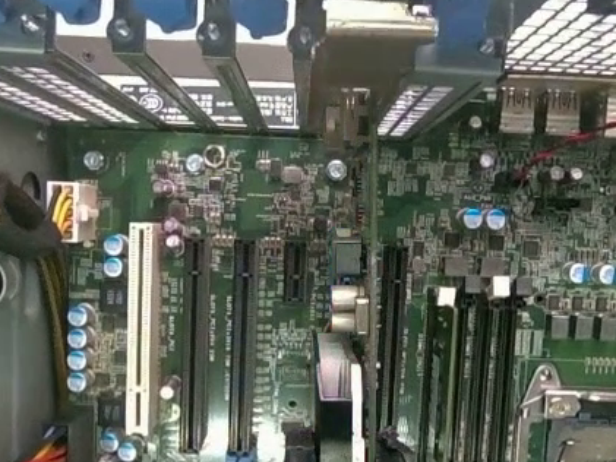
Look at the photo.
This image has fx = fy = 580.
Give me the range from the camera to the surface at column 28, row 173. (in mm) It's 224 mm away.
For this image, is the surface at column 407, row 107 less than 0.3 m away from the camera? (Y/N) Y
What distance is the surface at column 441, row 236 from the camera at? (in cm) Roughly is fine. The depth is 24 cm.
